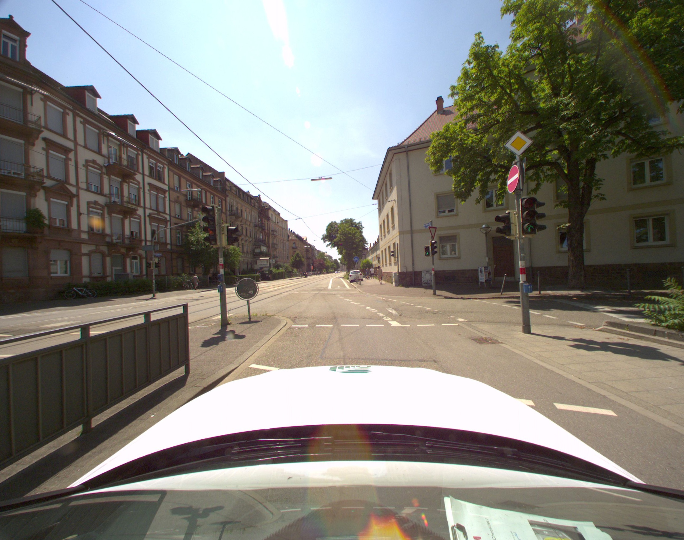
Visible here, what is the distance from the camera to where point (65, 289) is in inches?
760

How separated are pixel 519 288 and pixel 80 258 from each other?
105ft

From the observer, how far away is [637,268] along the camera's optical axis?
43.9 feet

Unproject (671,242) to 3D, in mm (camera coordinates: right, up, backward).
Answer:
(16056, 1280, -12661)

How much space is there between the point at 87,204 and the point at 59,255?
16.3ft

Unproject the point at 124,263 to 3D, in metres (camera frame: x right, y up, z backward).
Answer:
(-22.01, 0.51, -25.35)

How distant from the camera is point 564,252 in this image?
49.4ft

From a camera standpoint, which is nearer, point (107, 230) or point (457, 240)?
point (457, 240)

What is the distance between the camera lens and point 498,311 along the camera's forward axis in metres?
8.33

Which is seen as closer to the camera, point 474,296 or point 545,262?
point 474,296

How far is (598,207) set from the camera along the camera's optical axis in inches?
561

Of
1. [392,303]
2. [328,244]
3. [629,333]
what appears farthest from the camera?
[328,244]

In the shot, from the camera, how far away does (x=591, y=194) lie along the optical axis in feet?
47.2

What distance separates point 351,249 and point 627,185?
37315 mm

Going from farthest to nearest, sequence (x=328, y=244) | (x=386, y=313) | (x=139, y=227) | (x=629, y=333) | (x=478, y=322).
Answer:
(x=328, y=244)
(x=139, y=227)
(x=386, y=313)
(x=478, y=322)
(x=629, y=333)

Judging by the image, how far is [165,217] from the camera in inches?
1223

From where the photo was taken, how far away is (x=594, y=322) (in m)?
6.41

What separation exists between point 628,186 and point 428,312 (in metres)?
14.1

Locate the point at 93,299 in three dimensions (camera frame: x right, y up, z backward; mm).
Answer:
(-18876, -2304, -19097)

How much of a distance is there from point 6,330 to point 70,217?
18163mm

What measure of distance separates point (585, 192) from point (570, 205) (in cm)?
81

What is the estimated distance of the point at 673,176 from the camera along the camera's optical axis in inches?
495

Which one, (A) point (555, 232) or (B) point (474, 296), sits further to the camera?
(A) point (555, 232)
